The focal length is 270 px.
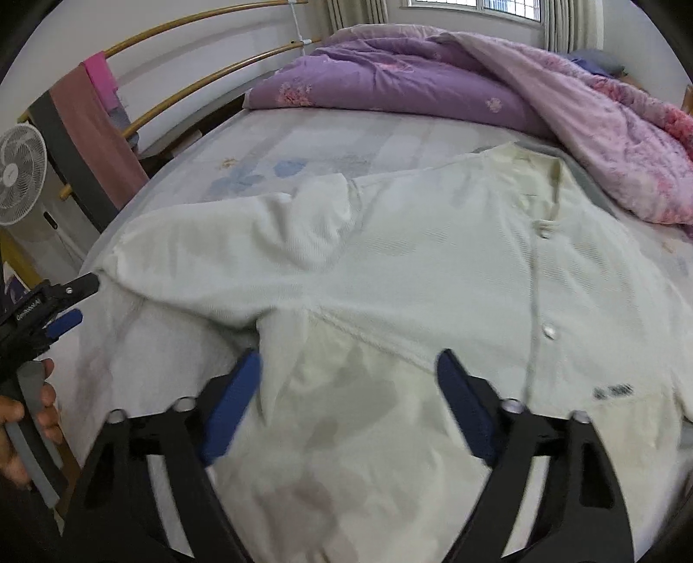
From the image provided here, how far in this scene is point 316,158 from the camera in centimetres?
41.1

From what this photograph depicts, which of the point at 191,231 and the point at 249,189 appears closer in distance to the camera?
the point at 191,231

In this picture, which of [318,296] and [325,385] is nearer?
[325,385]

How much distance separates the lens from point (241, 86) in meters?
1.471

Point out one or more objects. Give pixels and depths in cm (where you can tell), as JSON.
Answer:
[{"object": "fan", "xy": [20, 173]}, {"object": "wooden bed rail", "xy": [185, 92], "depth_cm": 95.2}, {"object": "large cream-white button-up garment", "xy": [425, 269], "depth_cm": 25.4}]

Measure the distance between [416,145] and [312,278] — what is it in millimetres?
310

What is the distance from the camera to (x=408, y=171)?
358 mm

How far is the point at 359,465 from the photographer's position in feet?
0.549

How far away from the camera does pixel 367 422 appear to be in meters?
0.186

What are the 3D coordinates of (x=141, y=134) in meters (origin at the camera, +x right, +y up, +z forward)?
(-1.102, 0.801, 0.968)

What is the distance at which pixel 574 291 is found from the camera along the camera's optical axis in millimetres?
211

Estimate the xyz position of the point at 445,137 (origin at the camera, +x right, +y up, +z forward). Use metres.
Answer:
(0.183, 0.265, 0.414)

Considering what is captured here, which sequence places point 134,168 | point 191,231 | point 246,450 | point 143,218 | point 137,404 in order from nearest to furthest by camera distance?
point 246,450
point 137,404
point 191,231
point 143,218
point 134,168

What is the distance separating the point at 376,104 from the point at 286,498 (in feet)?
2.206

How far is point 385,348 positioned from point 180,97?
153.1 centimetres

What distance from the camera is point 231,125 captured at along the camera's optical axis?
1.919ft

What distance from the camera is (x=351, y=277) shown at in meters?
0.254

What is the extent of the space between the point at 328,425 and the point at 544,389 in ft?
0.611
